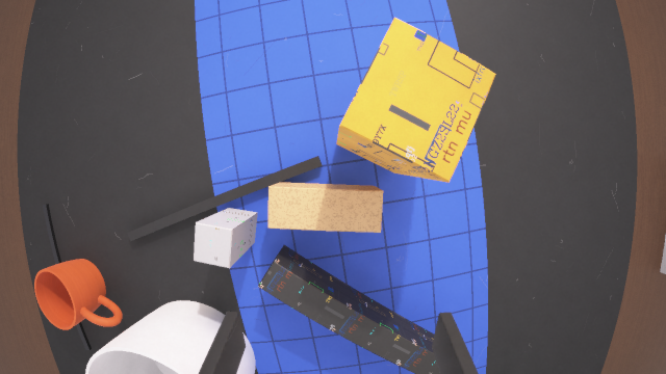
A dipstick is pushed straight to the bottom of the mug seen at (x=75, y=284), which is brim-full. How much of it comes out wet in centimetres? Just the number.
6.1
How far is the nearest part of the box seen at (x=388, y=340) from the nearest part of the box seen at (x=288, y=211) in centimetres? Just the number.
2.7
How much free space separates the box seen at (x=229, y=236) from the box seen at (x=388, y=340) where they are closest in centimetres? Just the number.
2.5
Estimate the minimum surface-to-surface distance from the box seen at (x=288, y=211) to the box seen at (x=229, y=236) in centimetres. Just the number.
2.1
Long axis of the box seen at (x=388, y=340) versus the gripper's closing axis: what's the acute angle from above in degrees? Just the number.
34
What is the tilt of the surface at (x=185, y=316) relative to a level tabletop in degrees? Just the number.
86
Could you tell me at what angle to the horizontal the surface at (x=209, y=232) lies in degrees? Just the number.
1
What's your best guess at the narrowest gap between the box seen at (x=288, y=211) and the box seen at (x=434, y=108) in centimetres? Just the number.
1.9
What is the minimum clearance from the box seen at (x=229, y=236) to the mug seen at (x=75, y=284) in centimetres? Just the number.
15.2
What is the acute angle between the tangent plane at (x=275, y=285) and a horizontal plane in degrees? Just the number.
0
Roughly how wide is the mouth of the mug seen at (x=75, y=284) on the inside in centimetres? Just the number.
6.6
